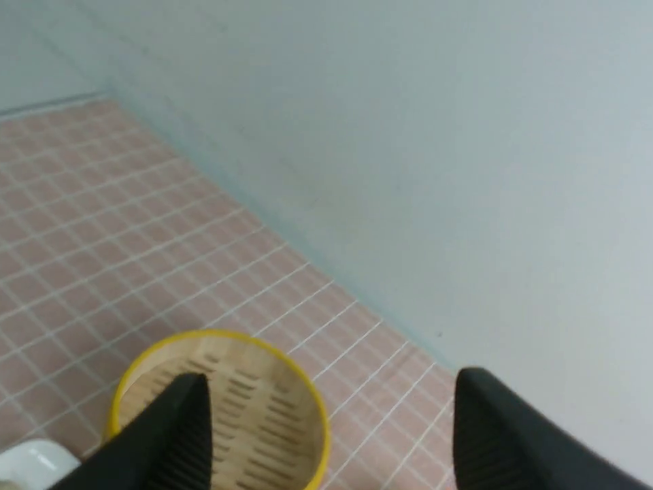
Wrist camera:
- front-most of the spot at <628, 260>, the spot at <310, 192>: spot at <628, 260>
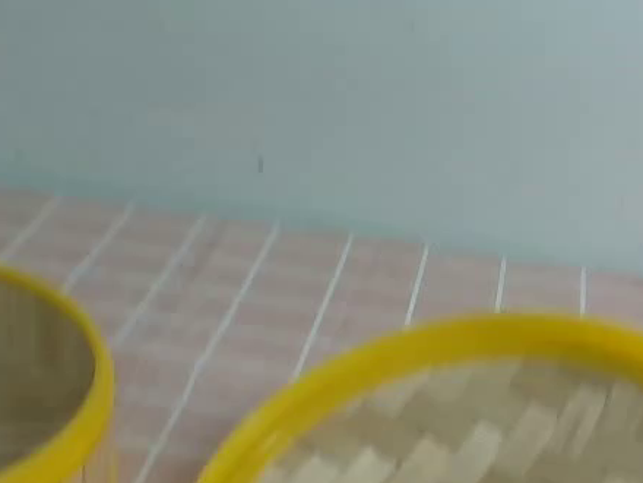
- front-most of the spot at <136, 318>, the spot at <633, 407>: spot at <633, 407>
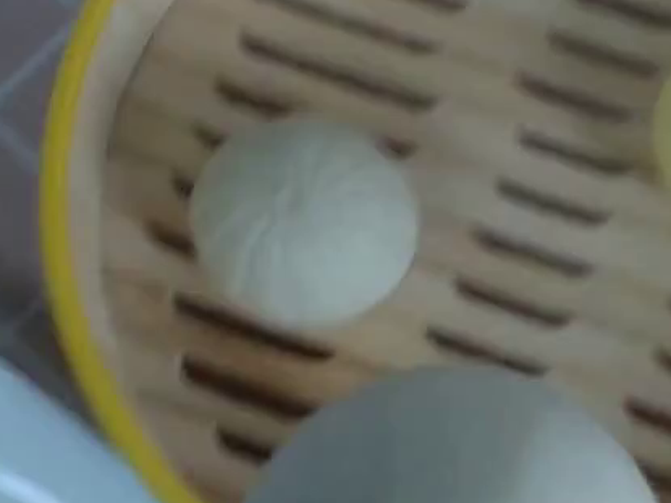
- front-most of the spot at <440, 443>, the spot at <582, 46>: spot at <440, 443>
